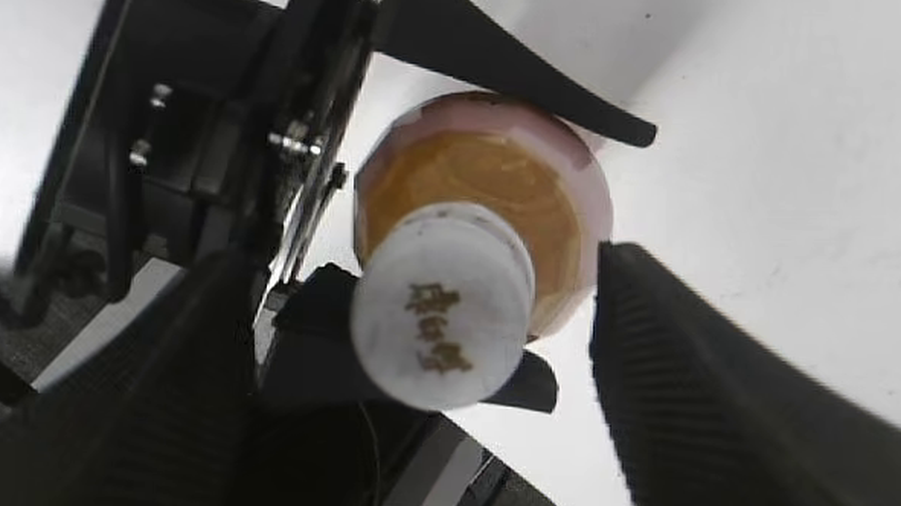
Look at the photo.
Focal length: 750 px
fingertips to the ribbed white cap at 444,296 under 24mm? Yes
